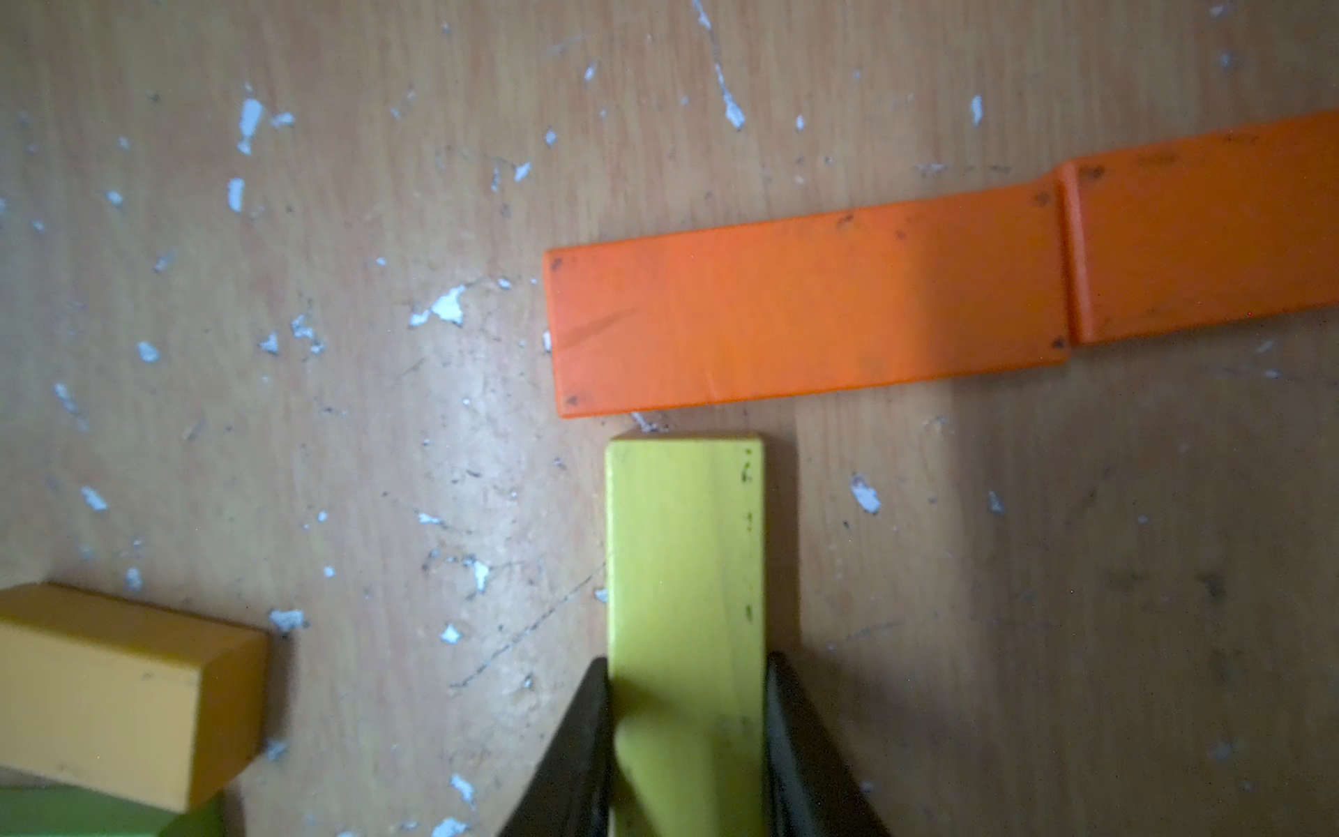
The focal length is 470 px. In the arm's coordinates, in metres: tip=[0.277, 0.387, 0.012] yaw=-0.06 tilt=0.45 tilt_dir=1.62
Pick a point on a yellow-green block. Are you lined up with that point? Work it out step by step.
Yellow-green block: pixel (684, 543)
Spot straight below the gripper: (679, 682)
Offset right in the image ~ 0.001 m
Offset up in the image ~ 0.029 m
Image right, in the arm's axes = (cos(yaw), sin(yaw)) = (cos(-0.06), sin(-0.06)) = (0.998, -0.060)
Image up, in the arm's axes = (-sin(yaw), cos(yaw)) = (0.060, 0.998)
Move = offset right * image right + offset up * image up = 0.001 * (0.998, -0.060) + 0.029 * (0.060, 0.998) = (0.003, 0.029) m
New position = tip + move = (0.277, 0.387) + (0.003, 0.029) = (0.280, 0.416) m
Length of the move = sqrt(0.003**2 + 0.029**2) = 0.029 m
Lined up (within 0.02 m)? 0.029 >= 0.02, so no
